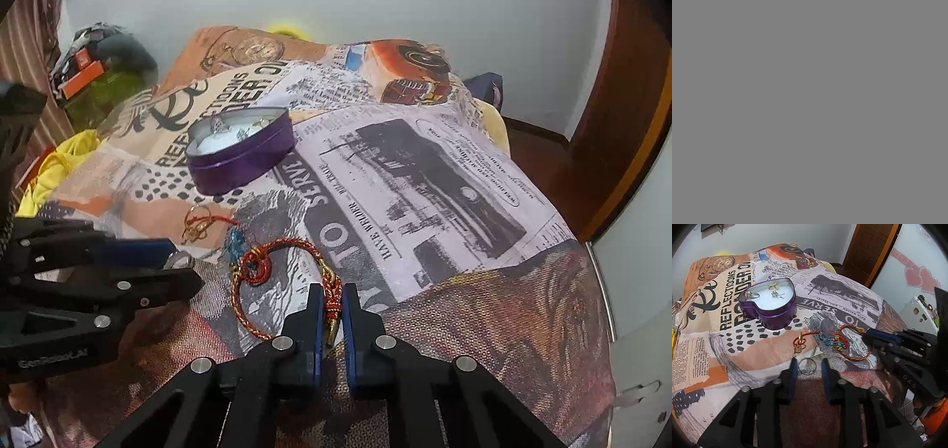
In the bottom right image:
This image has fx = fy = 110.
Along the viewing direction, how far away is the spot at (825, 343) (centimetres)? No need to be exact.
14 centimetres
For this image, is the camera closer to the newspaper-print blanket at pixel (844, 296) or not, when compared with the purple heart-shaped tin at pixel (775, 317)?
no
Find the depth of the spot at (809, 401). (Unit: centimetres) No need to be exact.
10 centimetres
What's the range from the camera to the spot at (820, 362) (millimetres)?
127 millimetres
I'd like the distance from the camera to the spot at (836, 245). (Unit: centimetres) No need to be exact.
138 centimetres
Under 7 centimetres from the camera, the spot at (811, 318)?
no
